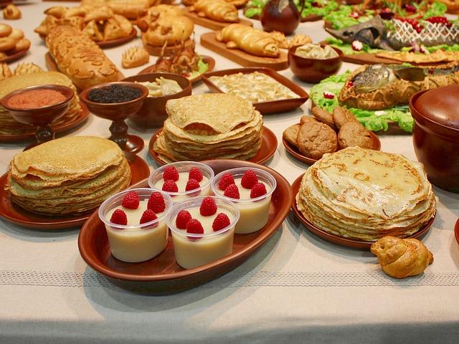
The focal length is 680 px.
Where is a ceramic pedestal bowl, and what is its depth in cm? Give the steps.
Pixel: (118, 115)
Endpoints: (102, 84), (137, 152)
Span in the image = √((137 − 102)² + (152 − 84)²) = 76 px
Actual span ≈ 11.5 cm
Depth = focal length × actual span ÷ span in the image = 680 × 11.5 ÷ 76 = 102.9 cm
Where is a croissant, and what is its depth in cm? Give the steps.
Pixel: (401, 256)
Endpoints: (370, 249), (431, 262)
Span in the image = √((431 − 370)² + (262 − 249)²) = 62 px
Actual span ≈ 7.4 cm
Depth = focal length × actual span ÷ span in the image = 680 × 7.4 ÷ 62 = 81.2 cm
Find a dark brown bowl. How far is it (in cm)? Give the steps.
Pixel: (157, 103)
Endpoints: (137, 123), (178, 74)
Span in the image = √((178 − 137)² + (123 − 74)²) = 64 px
Actual span ≈ 10.5 cm
Depth = focal length × actual span ÷ span in the image = 680 × 10.5 ÷ 64 = 111.6 cm
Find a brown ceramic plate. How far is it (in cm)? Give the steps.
Pixel: (166, 261)
Endpoints: (95, 270), (287, 213)
Span in the image = √((287 − 95)² + (270 − 213)²) = 200 px
Actual span ≈ 23.9 cm
Depth = focal length × actual span ÷ span in the image = 680 × 23.9 ÷ 200 = 81.3 cm
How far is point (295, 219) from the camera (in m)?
0.905
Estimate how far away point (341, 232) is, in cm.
84.5
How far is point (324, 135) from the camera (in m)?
1.028
